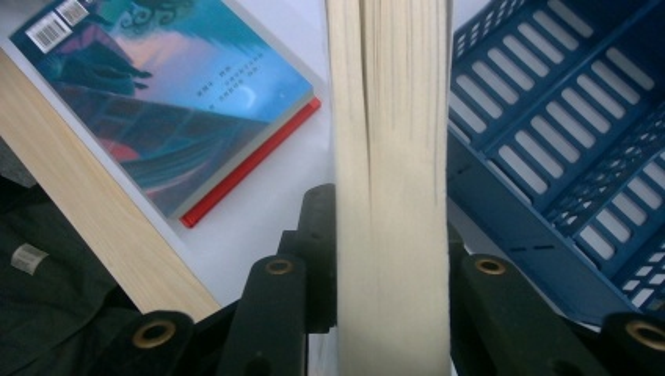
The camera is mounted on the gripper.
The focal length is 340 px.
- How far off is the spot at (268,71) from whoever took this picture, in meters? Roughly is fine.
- 0.30 m
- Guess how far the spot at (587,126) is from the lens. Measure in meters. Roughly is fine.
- 0.34 m
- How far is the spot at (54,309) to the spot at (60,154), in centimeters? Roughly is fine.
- 17 cm
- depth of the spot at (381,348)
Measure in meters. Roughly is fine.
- 0.07 m
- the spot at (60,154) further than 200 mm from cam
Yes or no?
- yes
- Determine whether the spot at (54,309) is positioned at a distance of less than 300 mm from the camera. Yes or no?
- no
